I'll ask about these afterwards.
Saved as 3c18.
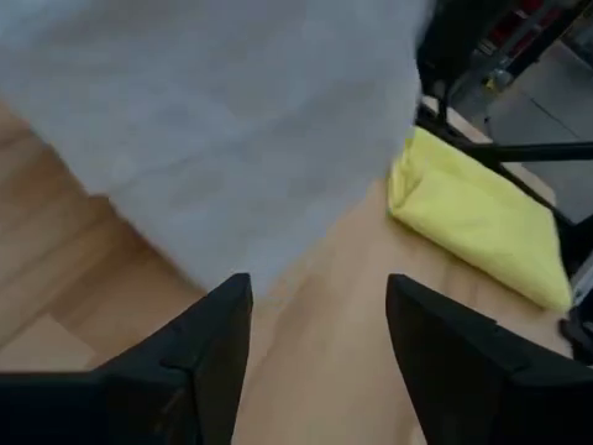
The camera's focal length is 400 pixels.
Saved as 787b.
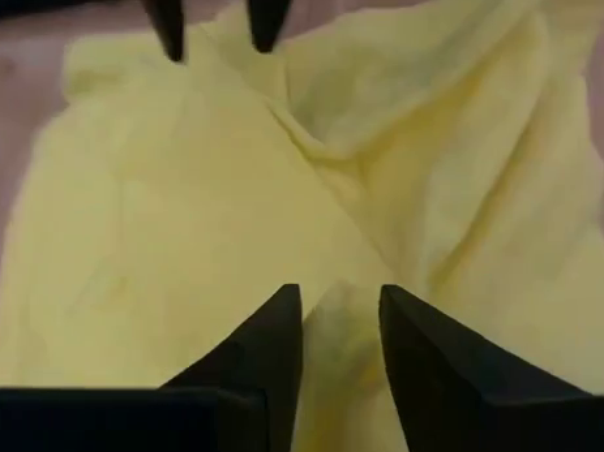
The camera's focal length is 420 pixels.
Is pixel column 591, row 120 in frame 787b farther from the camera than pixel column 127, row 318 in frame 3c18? No
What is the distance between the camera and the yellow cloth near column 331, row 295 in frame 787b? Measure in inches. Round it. 6 inches
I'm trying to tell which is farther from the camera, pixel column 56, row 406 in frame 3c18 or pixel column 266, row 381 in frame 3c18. Pixel column 266, row 381 in frame 3c18
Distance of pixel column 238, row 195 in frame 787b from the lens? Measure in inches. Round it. 8 inches
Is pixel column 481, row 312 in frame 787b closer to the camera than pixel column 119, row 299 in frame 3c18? Yes
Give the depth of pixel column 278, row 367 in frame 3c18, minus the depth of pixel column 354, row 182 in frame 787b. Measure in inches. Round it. 5 inches
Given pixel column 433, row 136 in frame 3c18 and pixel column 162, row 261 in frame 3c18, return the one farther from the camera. Pixel column 433, row 136 in frame 3c18
